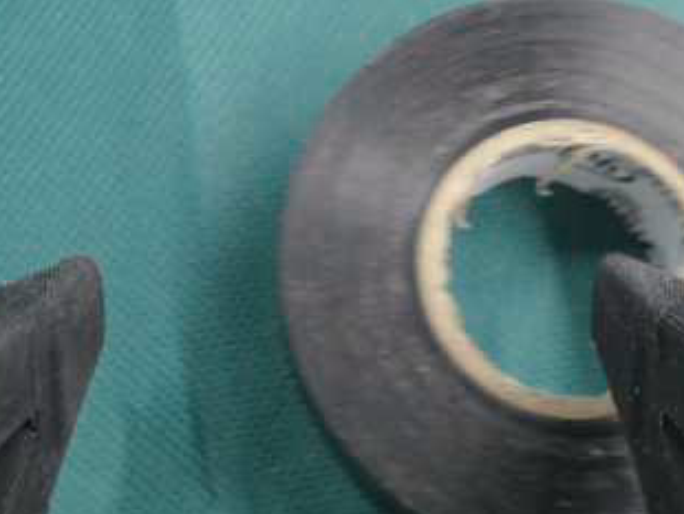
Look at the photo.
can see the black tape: yes
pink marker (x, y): can't see any pink marker
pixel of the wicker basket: wicker basket not visible
